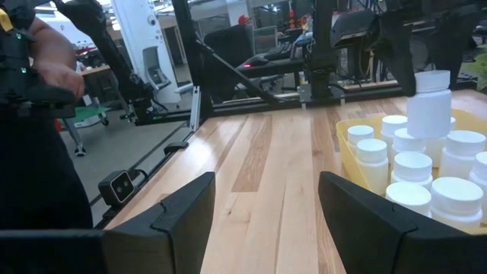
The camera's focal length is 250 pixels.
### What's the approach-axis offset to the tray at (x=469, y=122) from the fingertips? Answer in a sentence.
The forward distance from the fingertips along the gripper's axis to the tray at (x=469, y=122) is 249mm.

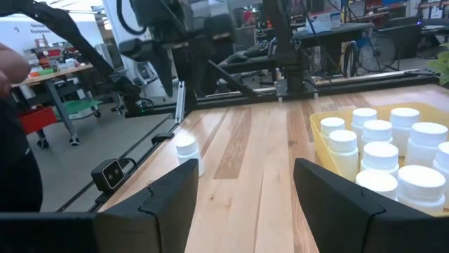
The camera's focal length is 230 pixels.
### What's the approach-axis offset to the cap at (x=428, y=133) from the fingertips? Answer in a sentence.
The forward distance from the fingertips along the gripper's axis to the cap at (x=428, y=133) is 169mm.

